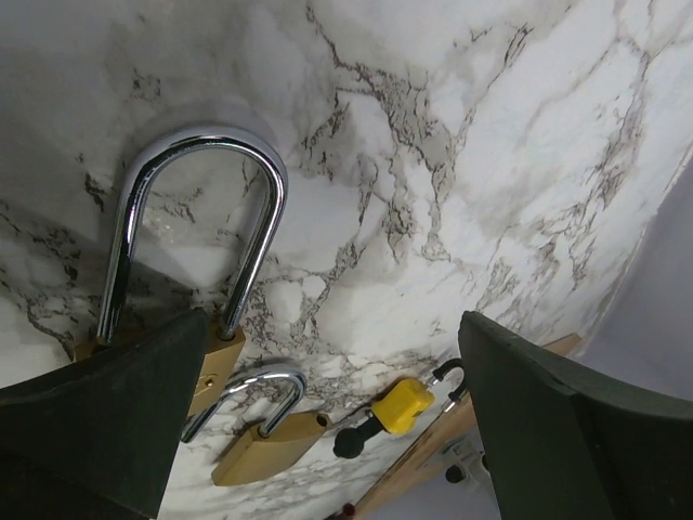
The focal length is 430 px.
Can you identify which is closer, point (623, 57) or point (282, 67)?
point (282, 67)

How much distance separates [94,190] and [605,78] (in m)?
0.20

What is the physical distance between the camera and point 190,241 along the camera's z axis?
13.2cm

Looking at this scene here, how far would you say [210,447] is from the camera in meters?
0.25

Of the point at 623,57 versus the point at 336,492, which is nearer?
the point at 623,57

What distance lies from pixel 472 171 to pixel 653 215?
11.64 inches

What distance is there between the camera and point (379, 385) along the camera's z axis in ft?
1.06

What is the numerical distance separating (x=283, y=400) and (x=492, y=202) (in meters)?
0.16

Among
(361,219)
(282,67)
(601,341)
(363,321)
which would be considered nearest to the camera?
(282,67)

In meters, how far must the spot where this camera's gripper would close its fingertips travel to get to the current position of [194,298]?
0.05

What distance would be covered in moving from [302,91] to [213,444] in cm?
21.4

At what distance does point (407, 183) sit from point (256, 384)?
0.13 meters

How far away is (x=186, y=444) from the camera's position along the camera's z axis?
23.1cm

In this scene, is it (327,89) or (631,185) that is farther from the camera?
(631,185)

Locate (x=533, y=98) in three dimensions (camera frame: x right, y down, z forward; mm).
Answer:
(74, -67, 168)

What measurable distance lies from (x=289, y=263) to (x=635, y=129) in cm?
21.0

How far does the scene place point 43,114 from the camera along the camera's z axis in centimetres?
8.8

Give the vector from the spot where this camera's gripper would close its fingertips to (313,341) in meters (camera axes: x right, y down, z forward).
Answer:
(-0.012, 0.021, 0.070)

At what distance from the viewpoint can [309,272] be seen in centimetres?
17.5

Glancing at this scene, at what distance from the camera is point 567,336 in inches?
22.55

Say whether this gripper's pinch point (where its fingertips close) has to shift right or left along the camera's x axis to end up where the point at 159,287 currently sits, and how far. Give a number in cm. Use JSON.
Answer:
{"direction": "left", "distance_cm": 5.6}

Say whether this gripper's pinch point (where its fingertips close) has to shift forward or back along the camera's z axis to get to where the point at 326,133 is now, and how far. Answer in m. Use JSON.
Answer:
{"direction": "back", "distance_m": 0.020}

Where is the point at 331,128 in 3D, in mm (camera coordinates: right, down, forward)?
(-5, -42, 129)

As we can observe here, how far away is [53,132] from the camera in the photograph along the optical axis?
9.1 centimetres

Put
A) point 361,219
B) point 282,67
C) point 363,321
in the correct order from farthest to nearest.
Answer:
point 363,321, point 361,219, point 282,67

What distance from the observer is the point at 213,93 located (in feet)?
0.34

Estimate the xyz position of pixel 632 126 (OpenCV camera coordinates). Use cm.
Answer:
(15.6, -7.6, 23.0)
